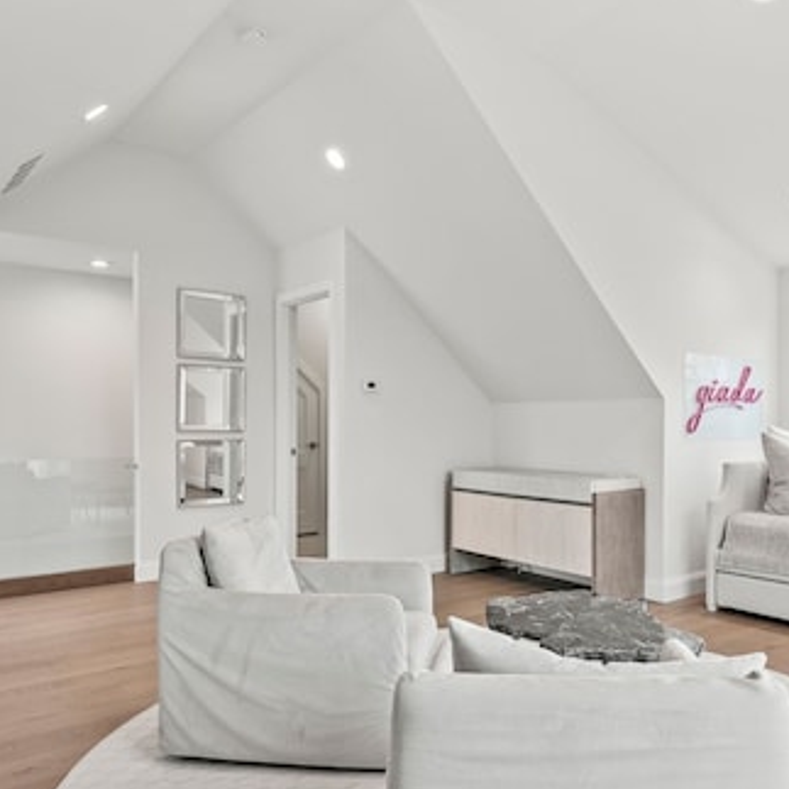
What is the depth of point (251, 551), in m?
2.60
